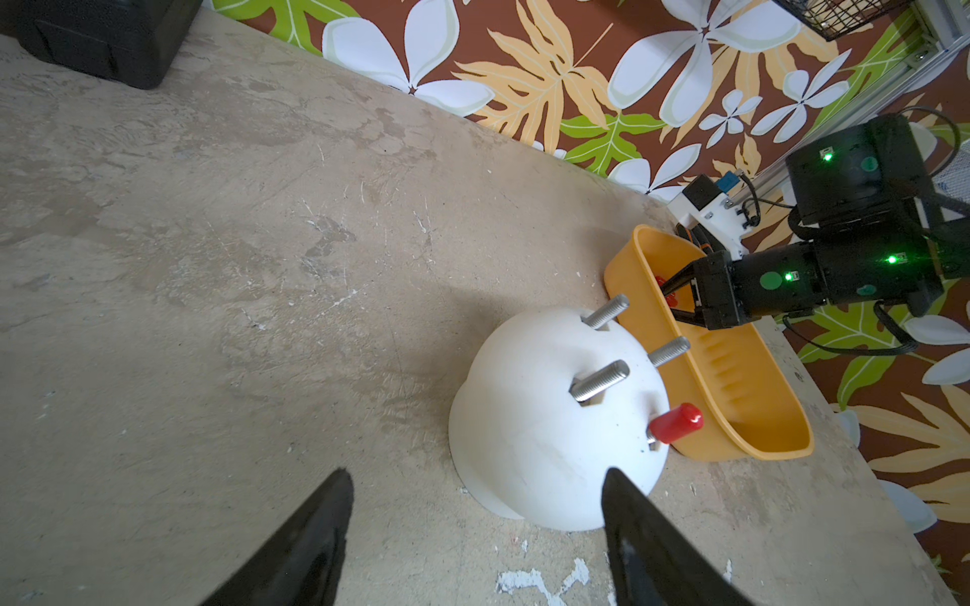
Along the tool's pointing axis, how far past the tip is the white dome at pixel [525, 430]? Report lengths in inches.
2.1 inches.
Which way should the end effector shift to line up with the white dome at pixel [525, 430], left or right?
For the white dome at pixel [525, 430], it's right.
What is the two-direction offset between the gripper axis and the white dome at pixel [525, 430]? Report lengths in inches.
It's 0.8 inches to the right and 1.4 inches down in the gripper's frame.
